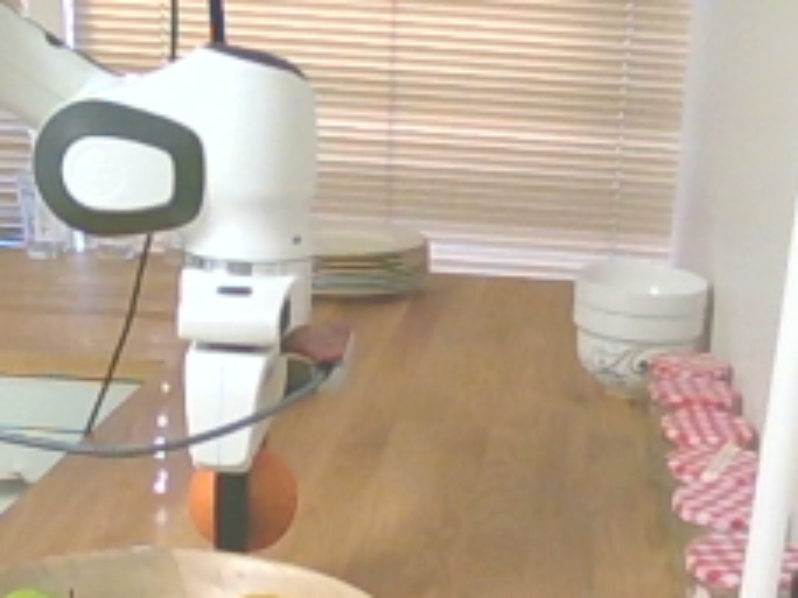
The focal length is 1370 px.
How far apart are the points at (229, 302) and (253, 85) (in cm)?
13.5
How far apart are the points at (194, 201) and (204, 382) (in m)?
0.115
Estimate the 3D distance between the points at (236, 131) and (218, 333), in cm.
12.7
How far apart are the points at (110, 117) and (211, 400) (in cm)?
18.3
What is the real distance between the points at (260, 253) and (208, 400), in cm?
10.3
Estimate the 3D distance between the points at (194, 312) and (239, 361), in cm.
4.1
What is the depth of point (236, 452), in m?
0.849
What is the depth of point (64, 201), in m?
0.850
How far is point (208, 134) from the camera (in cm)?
85.2
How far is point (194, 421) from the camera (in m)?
0.844
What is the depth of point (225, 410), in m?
0.843
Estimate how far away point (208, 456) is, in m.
0.849
